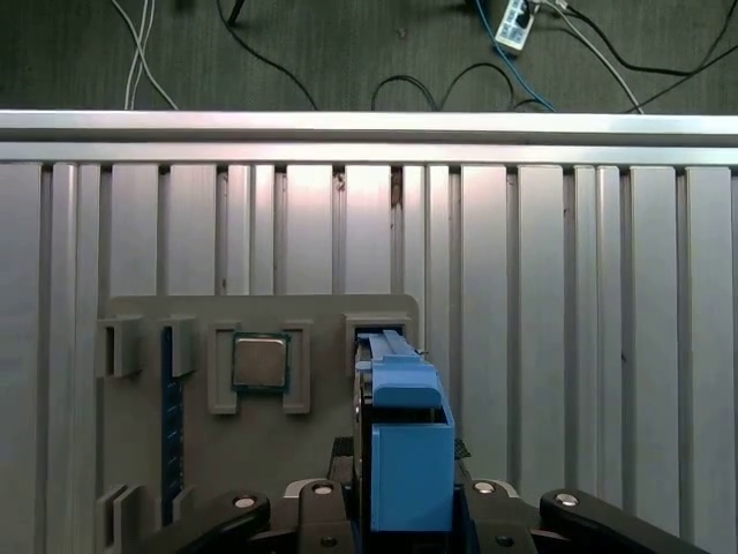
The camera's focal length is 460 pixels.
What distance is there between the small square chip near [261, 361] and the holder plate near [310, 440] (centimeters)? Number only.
6

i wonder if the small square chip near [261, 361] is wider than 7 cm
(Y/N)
N

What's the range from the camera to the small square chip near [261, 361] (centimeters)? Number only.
29

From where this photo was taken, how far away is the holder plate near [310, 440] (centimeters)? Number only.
30

